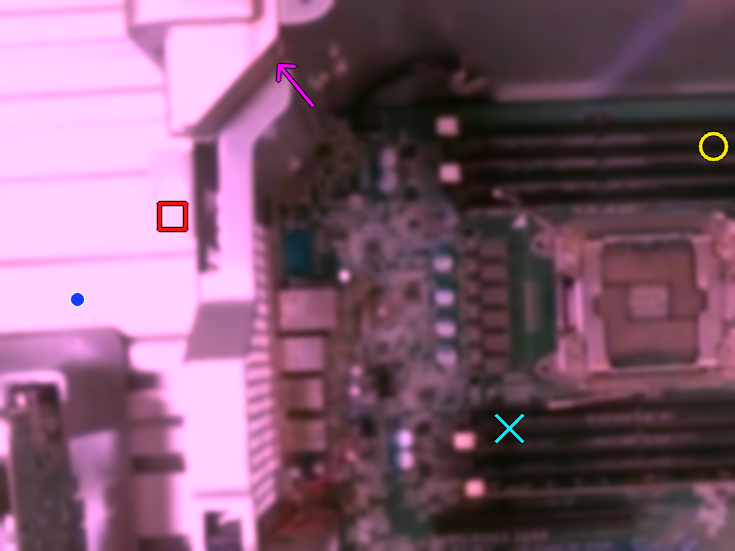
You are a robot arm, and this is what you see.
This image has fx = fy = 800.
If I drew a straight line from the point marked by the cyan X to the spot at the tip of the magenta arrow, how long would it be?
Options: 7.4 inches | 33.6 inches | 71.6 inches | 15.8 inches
7.4 inches

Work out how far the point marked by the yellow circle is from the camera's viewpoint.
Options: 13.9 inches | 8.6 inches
13.9 inches

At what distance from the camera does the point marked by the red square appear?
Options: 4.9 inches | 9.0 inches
9.0 inches

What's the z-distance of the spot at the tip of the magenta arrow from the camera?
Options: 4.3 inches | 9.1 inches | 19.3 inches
9.1 inches

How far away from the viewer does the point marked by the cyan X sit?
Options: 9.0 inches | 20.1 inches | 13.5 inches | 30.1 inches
13.5 inches

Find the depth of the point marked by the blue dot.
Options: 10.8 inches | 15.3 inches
15.3 inches

